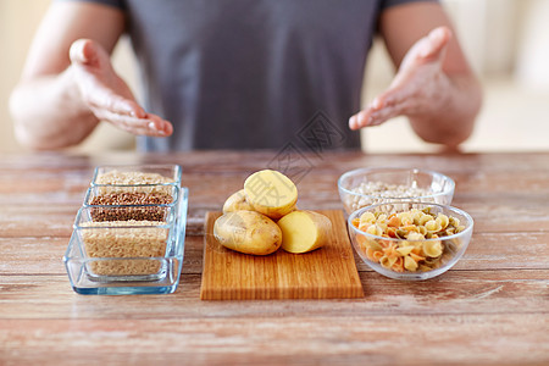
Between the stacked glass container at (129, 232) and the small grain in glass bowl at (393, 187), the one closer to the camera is the stacked glass container.
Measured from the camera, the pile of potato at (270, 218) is 109.4 cm away.
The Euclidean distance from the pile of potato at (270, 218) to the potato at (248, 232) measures 4.4 cm.
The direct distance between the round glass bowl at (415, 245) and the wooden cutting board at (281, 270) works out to 15.6 cm.
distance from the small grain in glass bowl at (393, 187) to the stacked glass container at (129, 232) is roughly 41.9 cm
